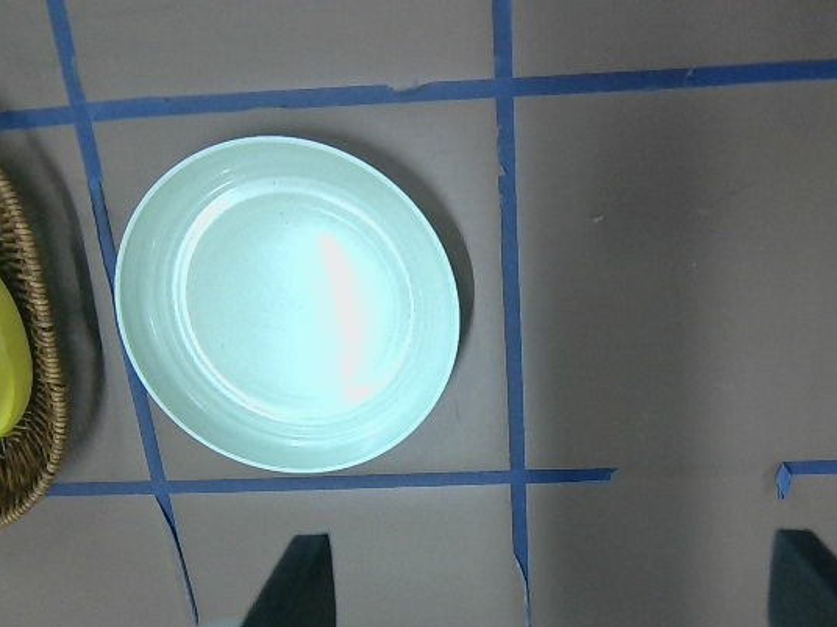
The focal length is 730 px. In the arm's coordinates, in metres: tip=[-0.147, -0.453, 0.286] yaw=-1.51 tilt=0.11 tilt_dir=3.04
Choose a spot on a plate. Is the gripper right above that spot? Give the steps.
Plate: at (286, 295)
Where the gripper would land: (535, 287)
Error right in the image ~ -0.147 m
Error up in the image ~ -0.001 m
Image right, in the arm's axes = (cos(yaw), sin(yaw)) = (cos(-1.51), sin(-1.51)) = (0.061, -0.998)
Image up, in the arm's axes = (-sin(yaw), cos(yaw)) = (0.998, 0.061)
Move = error right * image right + error up * image up = -0.147 * (0.061, -0.998) + (-0.001) * (0.998, 0.061) = (-0.010, 0.147) m
New position = tip + move = (-0.147, -0.453) + (-0.010, 0.147) = (-0.157, -0.306) m
Distance to move = sqrt((-0.010)**2 + 0.147**2) = 0.147 m
Lined up (within 0.02 m)? 0.147 >= 0.02, so no
